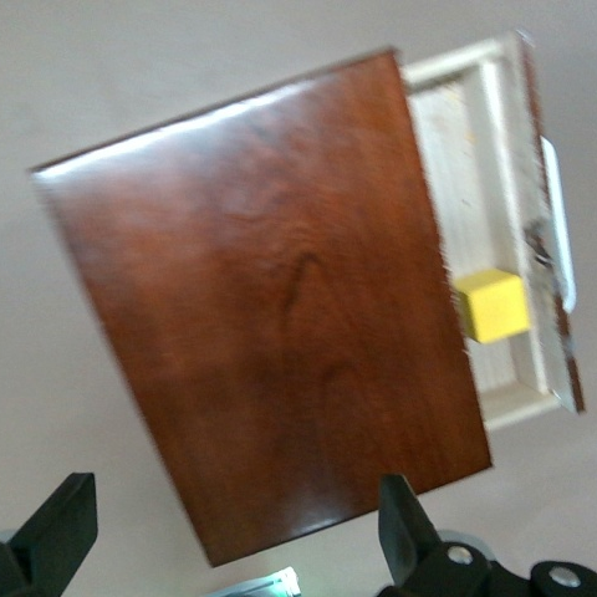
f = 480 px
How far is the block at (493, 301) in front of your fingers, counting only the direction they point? 26.0 cm along the approach axis.
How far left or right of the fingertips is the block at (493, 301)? 20.6 cm to the right.
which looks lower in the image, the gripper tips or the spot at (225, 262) In the image, the gripper tips appear lower than the spot at (225, 262).
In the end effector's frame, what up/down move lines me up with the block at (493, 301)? It's 4.2 cm up.
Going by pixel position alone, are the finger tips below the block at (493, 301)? Yes.
